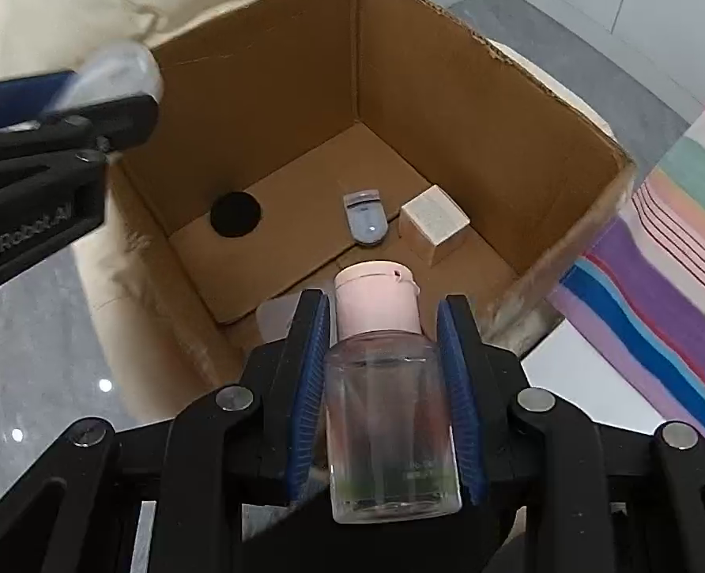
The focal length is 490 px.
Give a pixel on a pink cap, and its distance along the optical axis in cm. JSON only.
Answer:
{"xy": [377, 301], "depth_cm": 11.4}

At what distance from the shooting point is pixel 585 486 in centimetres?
6.0

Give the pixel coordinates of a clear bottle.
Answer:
(388,434)

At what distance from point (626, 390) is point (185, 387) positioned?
13.97 inches

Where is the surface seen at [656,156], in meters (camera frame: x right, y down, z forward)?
(0.735, -0.283, 0.983)

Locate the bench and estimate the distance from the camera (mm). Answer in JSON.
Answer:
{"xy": [580, 363], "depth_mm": 384}

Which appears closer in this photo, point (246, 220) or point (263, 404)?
point (263, 404)

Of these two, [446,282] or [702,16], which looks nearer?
[446,282]

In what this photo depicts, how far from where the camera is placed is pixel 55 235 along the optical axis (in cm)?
9.3

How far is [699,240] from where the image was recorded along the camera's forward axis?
0.414m

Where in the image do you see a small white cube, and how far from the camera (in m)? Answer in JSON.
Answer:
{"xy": [435, 224], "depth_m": 0.432}

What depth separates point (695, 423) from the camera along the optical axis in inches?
13.63

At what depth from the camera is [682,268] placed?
0.404 meters

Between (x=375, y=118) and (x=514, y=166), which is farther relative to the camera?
(x=375, y=118)

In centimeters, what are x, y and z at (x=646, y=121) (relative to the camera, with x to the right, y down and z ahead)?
(74.8, -38.7, 102.2)

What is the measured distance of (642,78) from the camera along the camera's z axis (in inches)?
41.59

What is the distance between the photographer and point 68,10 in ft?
1.183

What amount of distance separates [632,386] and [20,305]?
1160 mm

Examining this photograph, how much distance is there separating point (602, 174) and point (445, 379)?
259mm

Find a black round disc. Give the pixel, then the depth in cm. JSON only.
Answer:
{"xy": [234, 213], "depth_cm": 49.5}

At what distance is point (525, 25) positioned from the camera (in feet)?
3.909

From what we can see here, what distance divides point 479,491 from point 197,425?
0.046m
